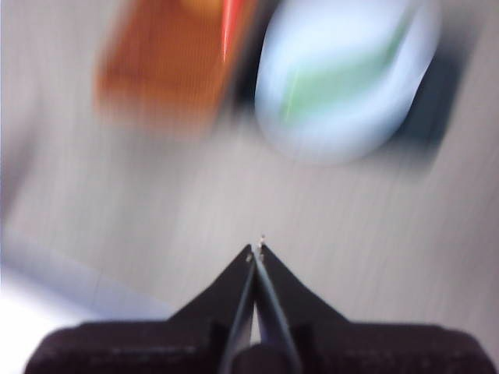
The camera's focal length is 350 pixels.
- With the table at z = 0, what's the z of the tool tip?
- 0.275m.
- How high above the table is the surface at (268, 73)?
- 0.019m.
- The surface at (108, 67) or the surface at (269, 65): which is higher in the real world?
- The surface at (108, 67).
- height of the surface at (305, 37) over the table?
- 0.016m.
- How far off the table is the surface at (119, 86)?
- 0.033m.
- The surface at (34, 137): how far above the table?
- 0.000m.
